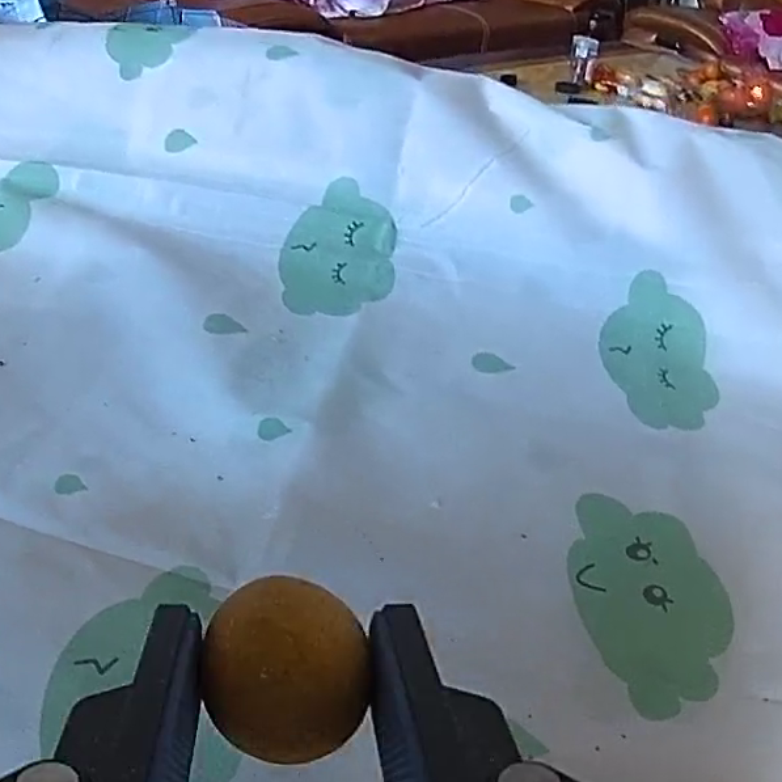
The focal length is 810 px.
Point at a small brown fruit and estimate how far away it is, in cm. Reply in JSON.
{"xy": [286, 670], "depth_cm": 10.7}
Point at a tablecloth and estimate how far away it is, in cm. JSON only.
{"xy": [400, 358], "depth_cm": 24.8}
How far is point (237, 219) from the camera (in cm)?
30.4
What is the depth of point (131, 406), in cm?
22.6
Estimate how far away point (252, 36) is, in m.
0.325
